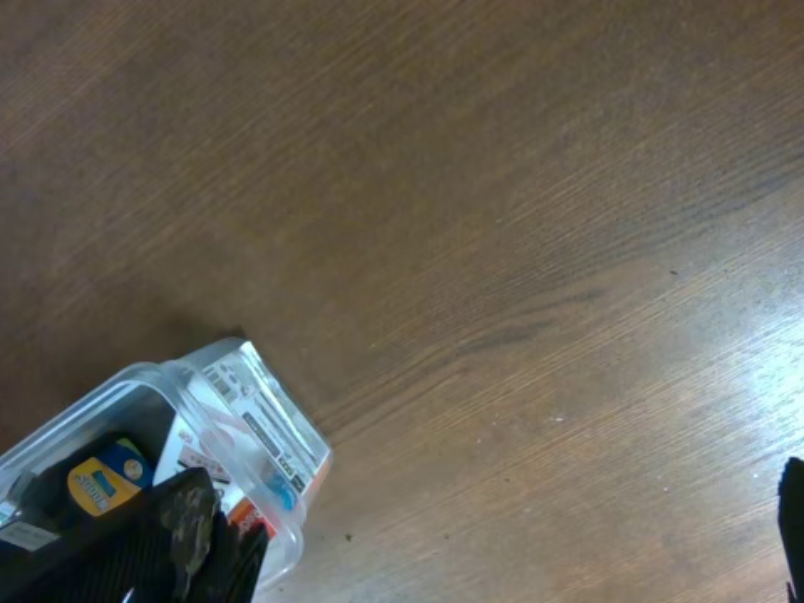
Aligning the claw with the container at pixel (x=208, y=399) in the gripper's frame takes 14 centimetres to the left and 10 centimetres down.
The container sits 29 centimetres from the camera.
